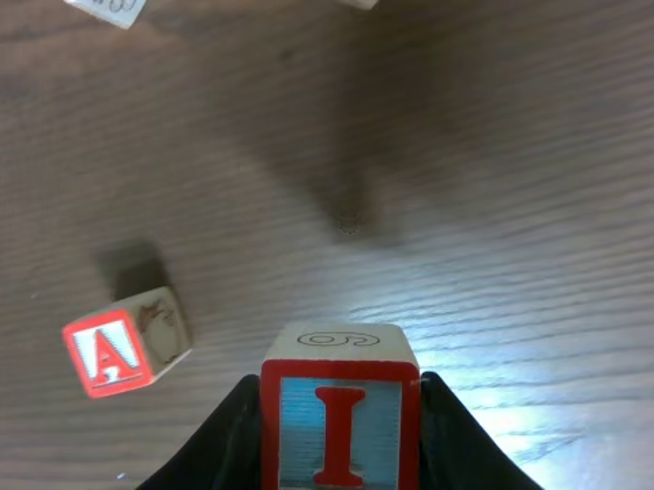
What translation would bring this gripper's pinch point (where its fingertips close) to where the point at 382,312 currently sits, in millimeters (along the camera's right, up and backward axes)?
(22, 8, -76)

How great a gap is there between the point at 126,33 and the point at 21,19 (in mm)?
47

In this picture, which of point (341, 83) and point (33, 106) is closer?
point (341, 83)

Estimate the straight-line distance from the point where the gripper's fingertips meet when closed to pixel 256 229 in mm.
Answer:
93

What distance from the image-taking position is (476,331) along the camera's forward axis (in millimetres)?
165

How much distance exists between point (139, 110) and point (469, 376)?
0.542ft

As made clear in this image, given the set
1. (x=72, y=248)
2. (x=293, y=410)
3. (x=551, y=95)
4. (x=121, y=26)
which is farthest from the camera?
(x=72, y=248)

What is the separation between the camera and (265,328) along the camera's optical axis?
0.595 feet

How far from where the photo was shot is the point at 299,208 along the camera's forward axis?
17.0 cm

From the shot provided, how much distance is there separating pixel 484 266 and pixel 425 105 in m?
0.061

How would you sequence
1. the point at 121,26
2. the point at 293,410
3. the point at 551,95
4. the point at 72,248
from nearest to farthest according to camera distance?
1. the point at 293,410
2. the point at 551,95
3. the point at 121,26
4. the point at 72,248

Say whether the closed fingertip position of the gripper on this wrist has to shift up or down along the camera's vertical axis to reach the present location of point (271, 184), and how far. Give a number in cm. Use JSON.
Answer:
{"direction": "up", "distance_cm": 5.7}

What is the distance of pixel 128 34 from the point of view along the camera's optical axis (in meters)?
0.170

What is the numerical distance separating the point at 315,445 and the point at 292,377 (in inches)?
0.53

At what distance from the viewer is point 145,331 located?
16.3 cm

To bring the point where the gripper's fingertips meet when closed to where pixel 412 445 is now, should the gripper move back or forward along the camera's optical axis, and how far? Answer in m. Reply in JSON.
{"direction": "back", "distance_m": 0.028}

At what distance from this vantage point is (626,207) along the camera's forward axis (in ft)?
0.487

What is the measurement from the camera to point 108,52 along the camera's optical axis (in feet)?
0.568

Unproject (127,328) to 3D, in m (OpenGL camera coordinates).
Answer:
(-0.071, -0.030, -0.158)

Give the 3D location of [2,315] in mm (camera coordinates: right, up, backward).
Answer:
(-151, -33, -205)

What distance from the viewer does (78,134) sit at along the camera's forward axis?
182mm

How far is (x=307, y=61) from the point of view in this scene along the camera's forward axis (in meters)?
0.160

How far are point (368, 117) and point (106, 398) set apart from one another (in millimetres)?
170

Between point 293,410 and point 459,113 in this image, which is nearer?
point 293,410

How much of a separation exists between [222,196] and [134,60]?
6.3 cm

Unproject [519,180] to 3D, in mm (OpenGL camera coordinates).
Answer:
(67, 23, -153)
